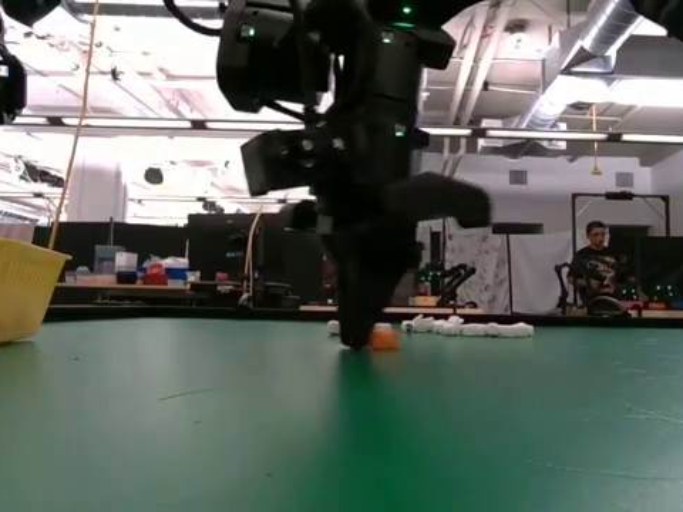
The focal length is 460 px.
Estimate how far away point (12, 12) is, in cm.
44.9
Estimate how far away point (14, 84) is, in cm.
57.9
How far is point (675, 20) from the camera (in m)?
0.384
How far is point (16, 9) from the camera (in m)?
0.446
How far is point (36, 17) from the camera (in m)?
0.460
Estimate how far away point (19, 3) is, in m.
0.441
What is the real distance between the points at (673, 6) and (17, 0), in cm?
59.1
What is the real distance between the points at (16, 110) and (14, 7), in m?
0.196
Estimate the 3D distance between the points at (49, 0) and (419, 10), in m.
0.407
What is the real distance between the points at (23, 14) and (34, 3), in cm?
2.6
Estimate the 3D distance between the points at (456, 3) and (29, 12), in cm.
41.5
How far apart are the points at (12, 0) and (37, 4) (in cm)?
3.0
